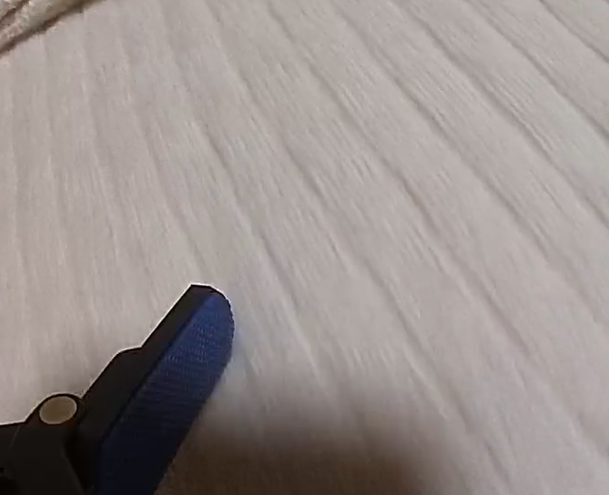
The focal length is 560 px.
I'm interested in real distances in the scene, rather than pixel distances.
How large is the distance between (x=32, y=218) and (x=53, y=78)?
5.7 cm

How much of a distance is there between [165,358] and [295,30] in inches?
4.03

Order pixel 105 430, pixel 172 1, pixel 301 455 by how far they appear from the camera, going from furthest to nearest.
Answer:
1. pixel 172 1
2. pixel 301 455
3. pixel 105 430

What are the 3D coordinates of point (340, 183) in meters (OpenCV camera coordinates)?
(0.008, -0.014, 0.125)

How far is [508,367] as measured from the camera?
96 millimetres

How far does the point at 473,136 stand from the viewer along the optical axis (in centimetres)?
12.0

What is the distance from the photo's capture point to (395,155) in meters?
0.124

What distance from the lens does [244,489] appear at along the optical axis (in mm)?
103

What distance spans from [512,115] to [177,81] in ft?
0.314

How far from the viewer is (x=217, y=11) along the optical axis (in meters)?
0.167

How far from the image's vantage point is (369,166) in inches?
4.89

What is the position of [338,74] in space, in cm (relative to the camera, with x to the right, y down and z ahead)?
(0.8, -4.4, 14.0)

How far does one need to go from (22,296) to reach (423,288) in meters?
0.107

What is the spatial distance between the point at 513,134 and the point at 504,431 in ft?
0.217

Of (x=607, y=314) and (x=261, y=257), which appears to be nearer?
(x=607, y=314)

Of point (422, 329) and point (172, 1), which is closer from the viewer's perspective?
point (422, 329)

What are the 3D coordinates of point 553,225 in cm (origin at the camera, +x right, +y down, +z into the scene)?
(5.0, -0.4, 10.6)

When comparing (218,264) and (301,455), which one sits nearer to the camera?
(301,455)

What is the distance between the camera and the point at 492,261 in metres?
0.106

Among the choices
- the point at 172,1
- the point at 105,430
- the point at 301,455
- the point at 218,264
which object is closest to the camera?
the point at 105,430

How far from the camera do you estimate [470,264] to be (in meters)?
0.107

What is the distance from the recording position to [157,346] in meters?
0.094
